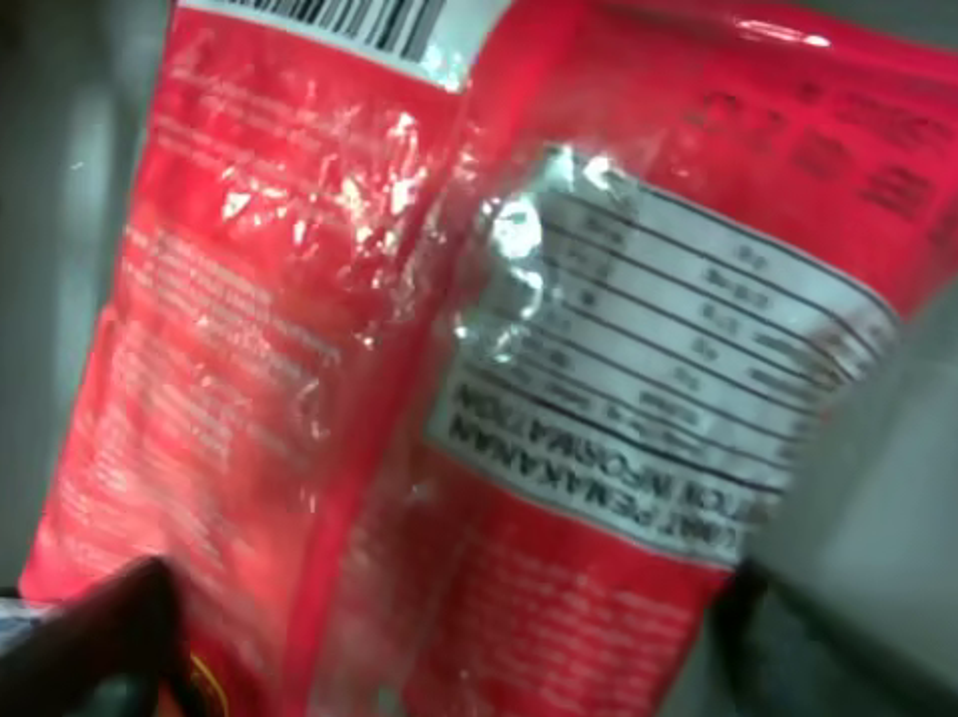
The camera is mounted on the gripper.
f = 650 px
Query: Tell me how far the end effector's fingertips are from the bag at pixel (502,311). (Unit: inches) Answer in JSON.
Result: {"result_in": 2.0}
